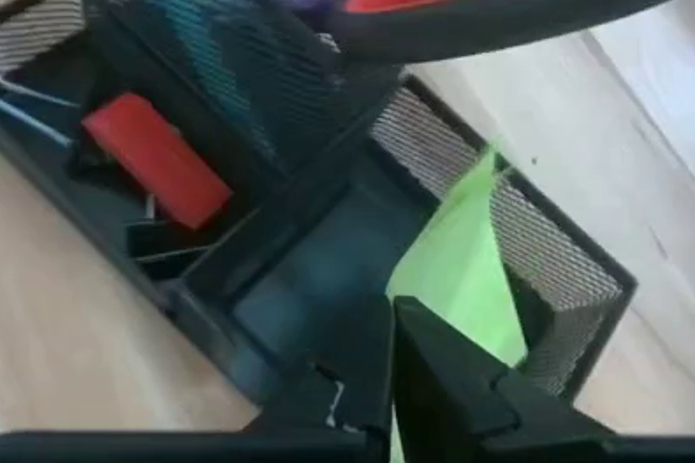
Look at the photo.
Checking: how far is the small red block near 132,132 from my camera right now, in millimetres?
190 mm.

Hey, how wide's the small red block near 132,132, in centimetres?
2.0 cm.

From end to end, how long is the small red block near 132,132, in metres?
0.051 m.

